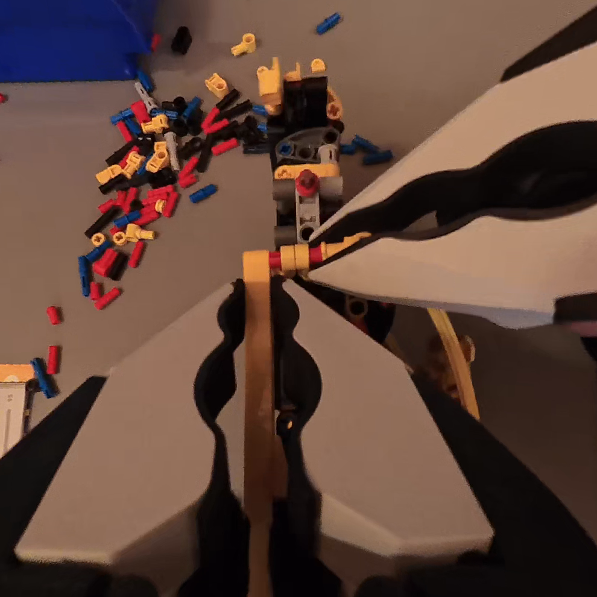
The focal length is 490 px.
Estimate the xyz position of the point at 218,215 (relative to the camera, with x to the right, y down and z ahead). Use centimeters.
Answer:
(-4.8, -4.7, 28.1)

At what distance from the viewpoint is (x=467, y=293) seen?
11.9 centimetres

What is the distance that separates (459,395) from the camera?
169 millimetres

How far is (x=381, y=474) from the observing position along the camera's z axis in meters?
0.075

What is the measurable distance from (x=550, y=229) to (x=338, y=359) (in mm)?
56

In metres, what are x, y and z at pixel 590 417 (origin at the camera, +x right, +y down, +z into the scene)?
(0.140, 0.059, 0.242)

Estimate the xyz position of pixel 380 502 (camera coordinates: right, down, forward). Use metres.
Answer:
(0.012, 0.030, 0.070)

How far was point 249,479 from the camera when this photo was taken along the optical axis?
0.433 ft

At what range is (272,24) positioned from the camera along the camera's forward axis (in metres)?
0.319

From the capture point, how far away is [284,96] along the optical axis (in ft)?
0.596

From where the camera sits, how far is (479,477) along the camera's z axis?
0.075 meters

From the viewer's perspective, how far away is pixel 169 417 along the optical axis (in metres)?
0.082

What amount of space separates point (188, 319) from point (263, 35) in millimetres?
268

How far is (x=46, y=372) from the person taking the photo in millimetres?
255
